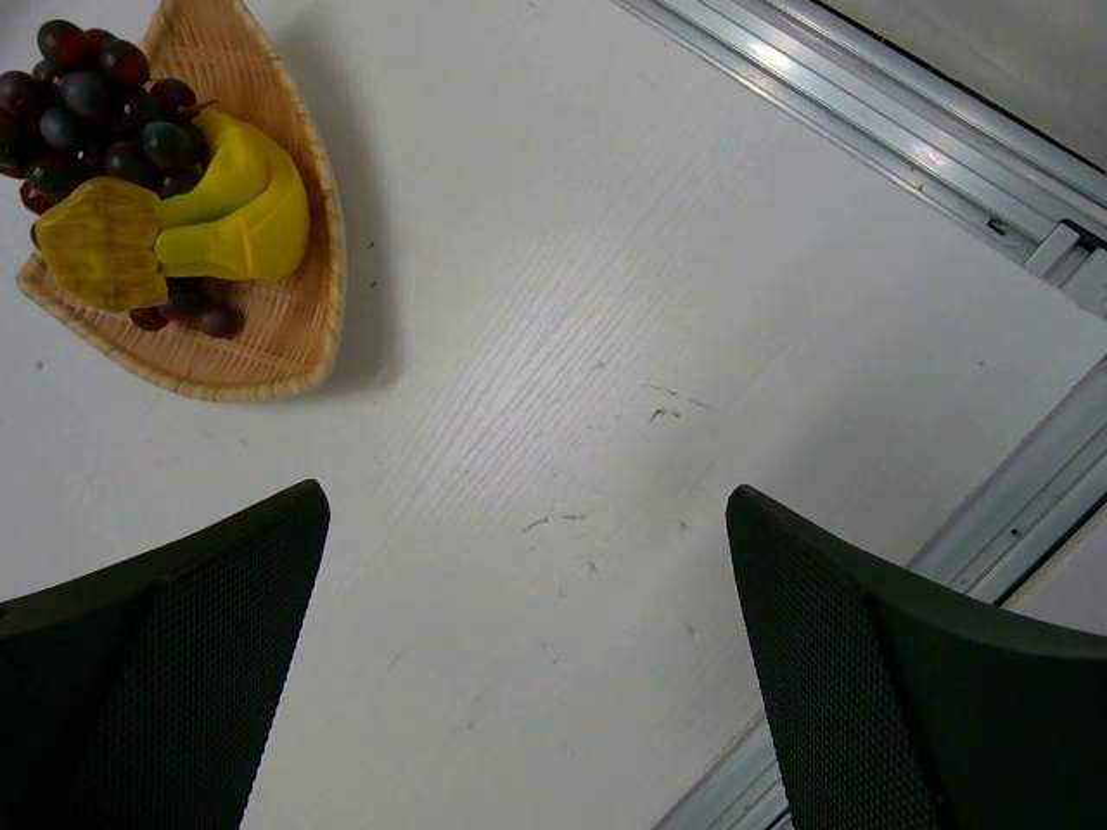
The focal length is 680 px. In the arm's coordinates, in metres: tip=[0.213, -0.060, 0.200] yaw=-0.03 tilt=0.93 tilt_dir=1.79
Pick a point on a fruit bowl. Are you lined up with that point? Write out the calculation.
Fruit bowl: pixel (210, 44)
Going straight down, the gripper lands at: (664, 462)
Error right in the picture ≈ -0.237 m
Error up in the picture ≈ 0.220 m
Picture right, in the arm's axes = (cos(yaw), sin(yaw)) = (cos(-0.03), sin(-0.03)) = (1.000, -0.030)
Picture up, in the arm's axes = (-sin(yaw), cos(yaw)) = (0.030, 1.000)
Move = error right × picture right + error up × picture up = -0.237 × (1.000, -0.030) + 0.220 × (0.030, 1.000) = (-0.230, 0.227) m
Target = tip + move = (0.213, -0.060) + (-0.230, 0.227) = (-0.017, 0.167) m
Length of the move = √((-0.230)² + 0.227²) = 0.323 m
Lined up (within 0.02 m)? 0.323 ≥ 0.02, so no
